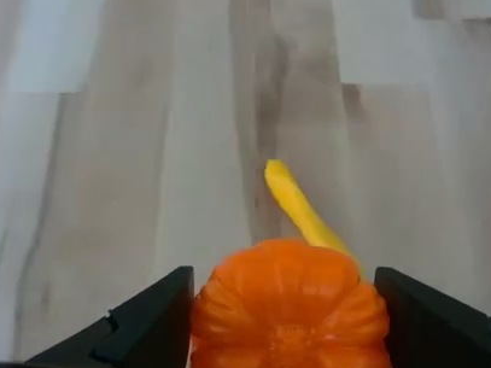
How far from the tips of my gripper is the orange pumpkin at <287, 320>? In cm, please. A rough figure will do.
From the end effector fingertips to the orange pumpkin at <287, 320> it is 2 cm.
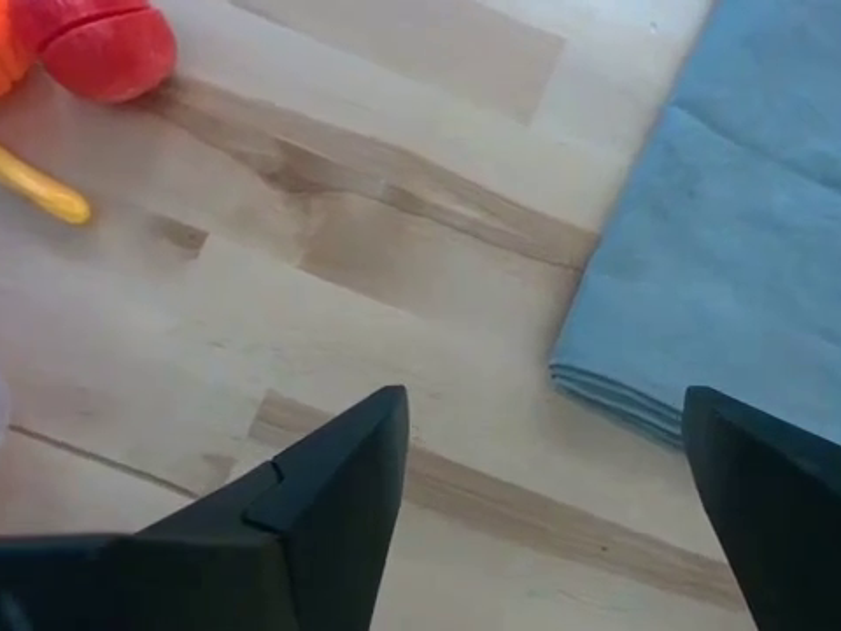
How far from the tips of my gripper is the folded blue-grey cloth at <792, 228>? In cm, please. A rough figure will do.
From the end effector fingertips to the folded blue-grey cloth at <792, 228> it is 17 cm.
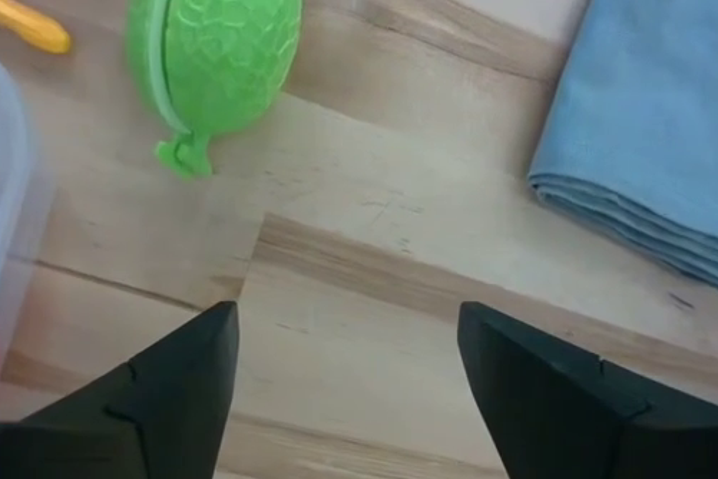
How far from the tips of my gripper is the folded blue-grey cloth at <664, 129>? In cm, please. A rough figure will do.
From the end effector fingertips to the folded blue-grey cloth at <664, 129> it is 16 cm.
